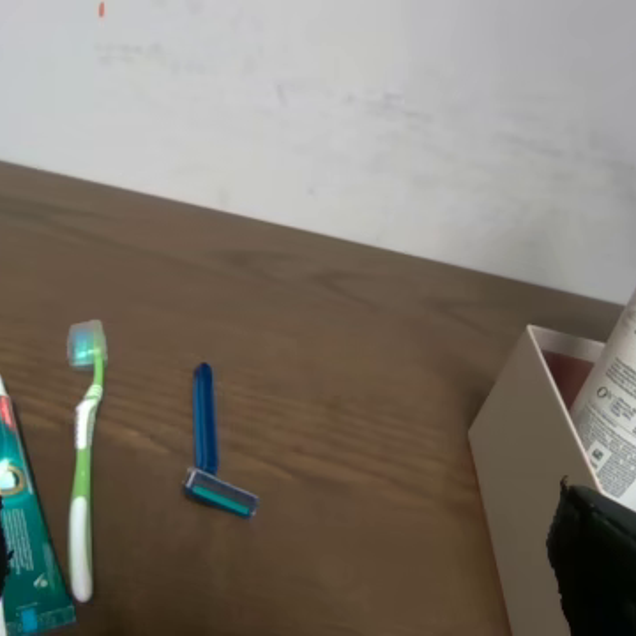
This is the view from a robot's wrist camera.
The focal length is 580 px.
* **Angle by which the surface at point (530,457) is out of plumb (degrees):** 1 degree
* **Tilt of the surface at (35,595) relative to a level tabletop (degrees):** 17 degrees
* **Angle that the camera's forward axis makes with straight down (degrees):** 59 degrees
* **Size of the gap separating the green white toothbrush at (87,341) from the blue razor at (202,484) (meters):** 0.05 meters
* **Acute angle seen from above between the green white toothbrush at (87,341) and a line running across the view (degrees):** 69 degrees
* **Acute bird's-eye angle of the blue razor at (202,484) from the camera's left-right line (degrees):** 66 degrees
